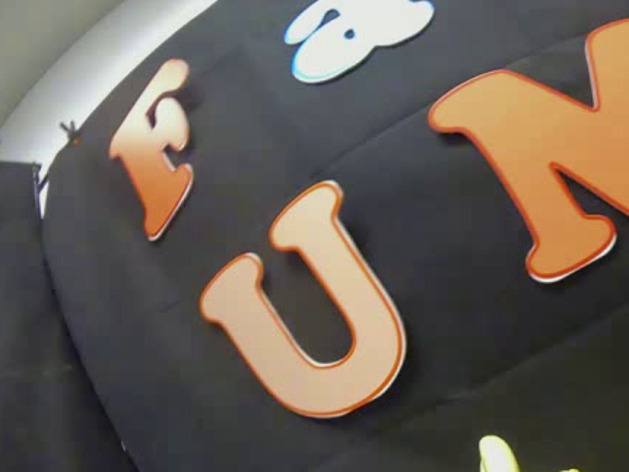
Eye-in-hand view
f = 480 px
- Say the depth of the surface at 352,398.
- 633 millimeters
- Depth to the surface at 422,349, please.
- 595 millimeters
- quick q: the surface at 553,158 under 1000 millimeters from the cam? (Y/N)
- Y
